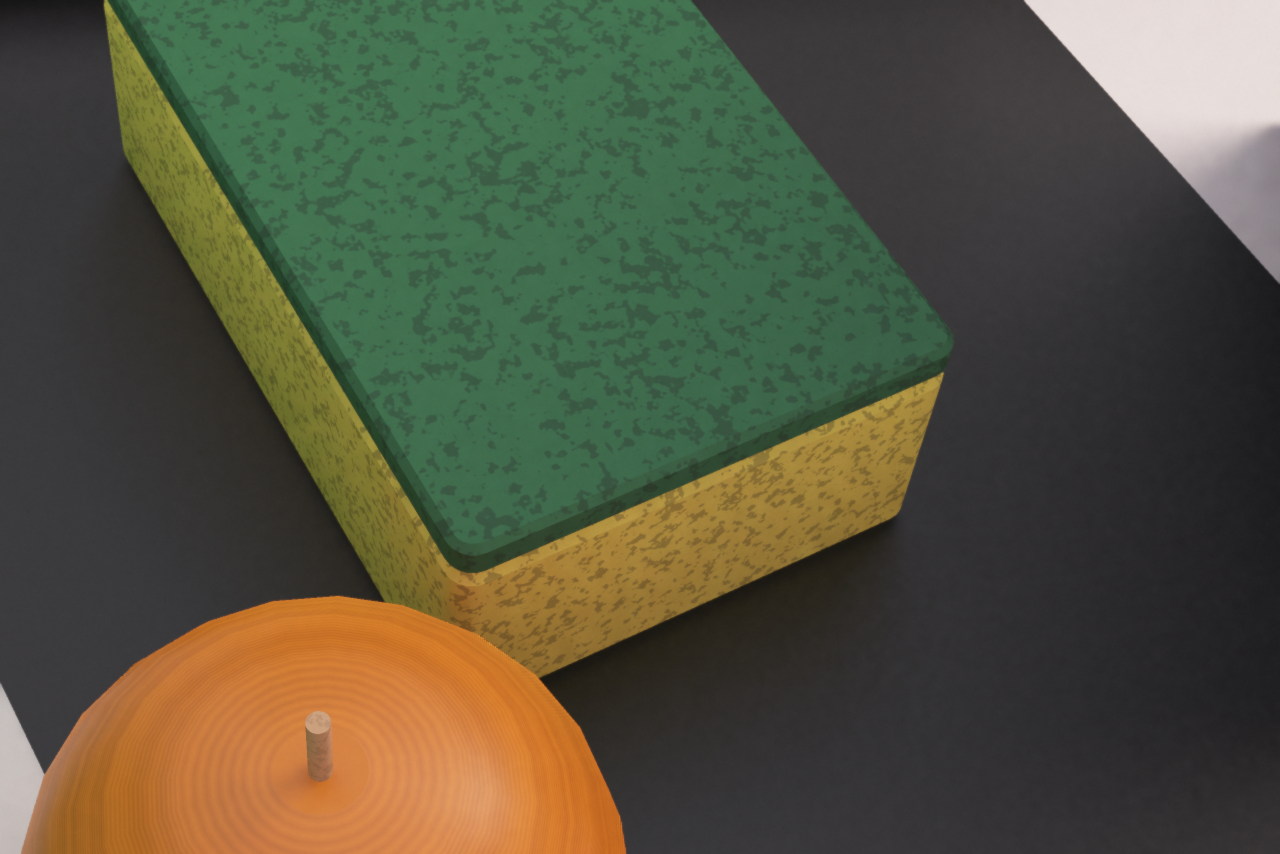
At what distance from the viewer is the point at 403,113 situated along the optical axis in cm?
31.8

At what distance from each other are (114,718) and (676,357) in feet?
0.289

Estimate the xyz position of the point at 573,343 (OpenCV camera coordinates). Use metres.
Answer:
(-0.008, -0.011, 0.297)

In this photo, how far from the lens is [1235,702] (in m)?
0.323

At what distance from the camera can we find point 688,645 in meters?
0.320

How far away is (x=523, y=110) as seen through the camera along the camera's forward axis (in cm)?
32.0

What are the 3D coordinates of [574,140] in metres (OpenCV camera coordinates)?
(-0.009, -0.039, 0.317)

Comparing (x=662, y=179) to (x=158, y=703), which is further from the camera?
(x=662, y=179)

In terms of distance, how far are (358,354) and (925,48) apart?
14.0 centimetres

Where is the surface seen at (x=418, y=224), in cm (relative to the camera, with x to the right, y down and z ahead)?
(-2.9, -2.7, 30.6)

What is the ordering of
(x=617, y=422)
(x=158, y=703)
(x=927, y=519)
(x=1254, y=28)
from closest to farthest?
(x=158, y=703) < (x=617, y=422) < (x=927, y=519) < (x=1254, y=28)

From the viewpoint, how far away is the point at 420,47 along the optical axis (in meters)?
0.325

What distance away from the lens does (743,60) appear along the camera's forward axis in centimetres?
38.6

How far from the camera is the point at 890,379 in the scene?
0.983ft

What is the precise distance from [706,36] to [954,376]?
0.064 m

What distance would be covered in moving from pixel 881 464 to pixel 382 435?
7.1cm

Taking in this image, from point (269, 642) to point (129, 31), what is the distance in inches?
4.54

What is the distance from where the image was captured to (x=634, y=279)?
0.304m

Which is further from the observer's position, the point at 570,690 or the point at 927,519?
the point at 927,519

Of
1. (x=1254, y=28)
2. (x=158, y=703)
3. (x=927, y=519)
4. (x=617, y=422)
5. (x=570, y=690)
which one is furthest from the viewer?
(x=1254, y=28)

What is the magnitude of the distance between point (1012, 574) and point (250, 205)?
11.8 cm

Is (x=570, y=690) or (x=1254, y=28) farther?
(x=1254, y=28)

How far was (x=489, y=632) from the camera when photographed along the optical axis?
0.295 m
